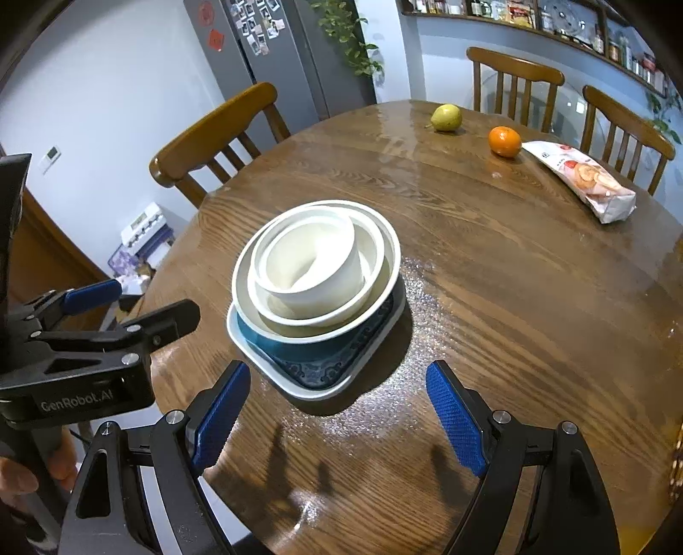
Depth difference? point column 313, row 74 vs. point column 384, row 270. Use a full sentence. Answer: The front-to-back separation from point column 384, row 270 back to point column 313, row 74 is 724 millimeters.
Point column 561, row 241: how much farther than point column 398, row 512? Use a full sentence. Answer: Measured from the camera, point column 561, row 241 sits behind point column 398, row 512 by 90 millimeters.
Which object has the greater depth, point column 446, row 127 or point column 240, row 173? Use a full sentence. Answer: Of the two, point column 446, row 127 and point column 240, row 173, the farther is point column 240, row 173.
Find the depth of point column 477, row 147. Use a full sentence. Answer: Relative to the camera, point column 477, row 147 sits at a depth of 371 millimeters.
